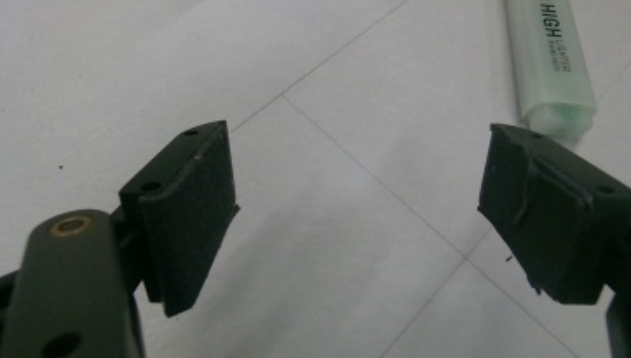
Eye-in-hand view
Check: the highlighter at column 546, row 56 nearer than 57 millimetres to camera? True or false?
False
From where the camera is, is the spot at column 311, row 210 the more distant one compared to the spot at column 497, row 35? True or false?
False
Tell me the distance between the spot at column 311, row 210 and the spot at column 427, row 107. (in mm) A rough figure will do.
63 millimetres
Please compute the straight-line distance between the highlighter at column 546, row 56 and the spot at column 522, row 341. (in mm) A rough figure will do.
104 millimetres
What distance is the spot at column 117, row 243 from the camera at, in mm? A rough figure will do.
71 millimetres
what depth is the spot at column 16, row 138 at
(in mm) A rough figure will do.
149 millimetres
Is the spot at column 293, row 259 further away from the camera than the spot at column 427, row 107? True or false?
False
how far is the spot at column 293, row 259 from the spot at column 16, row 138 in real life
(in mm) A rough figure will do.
116 millimetres
